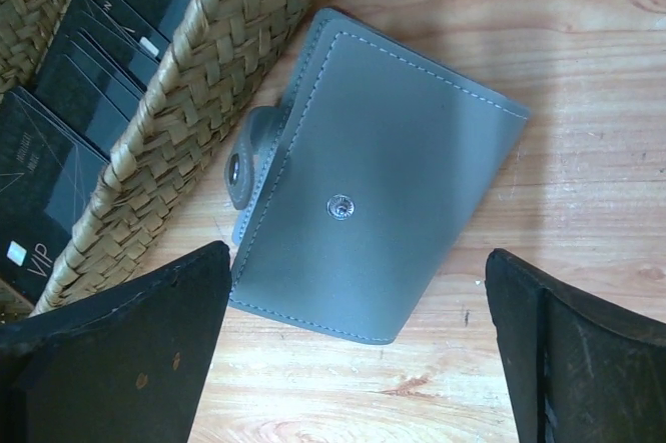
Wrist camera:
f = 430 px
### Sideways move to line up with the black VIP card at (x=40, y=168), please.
Left by 13.8 centimeters.

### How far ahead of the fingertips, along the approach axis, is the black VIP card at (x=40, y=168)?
4.5 centimeters.

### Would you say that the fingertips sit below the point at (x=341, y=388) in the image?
No.

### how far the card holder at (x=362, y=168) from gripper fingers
3.5 centimeters.

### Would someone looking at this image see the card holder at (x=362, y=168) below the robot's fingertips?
No.

